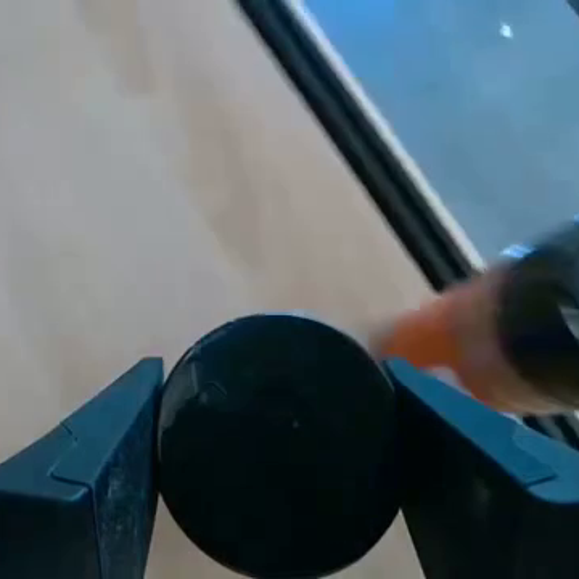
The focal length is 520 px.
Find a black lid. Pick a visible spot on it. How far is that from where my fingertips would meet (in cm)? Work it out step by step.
Where the fingertips would meet: pixel (274, 379), depth ~ 10.9 cm
Black lid: pixel (275, 443), depth ~ 8.0 cm
Forward = object depth - fingertip depth = 8.0 - 10.9 = -2.9 cm
Right of the fingertips ~ -0.2 cm
Down from the fingertips ~ 0.5 cm
Distance = sqrt(forward**2 + right**2 + down**2) = sqrt((-2.9)**2 + (-0.2)**2 + 0.5**2) = 2.9 cm
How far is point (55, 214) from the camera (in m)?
0.207
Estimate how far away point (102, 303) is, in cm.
19.9
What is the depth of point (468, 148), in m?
1.245
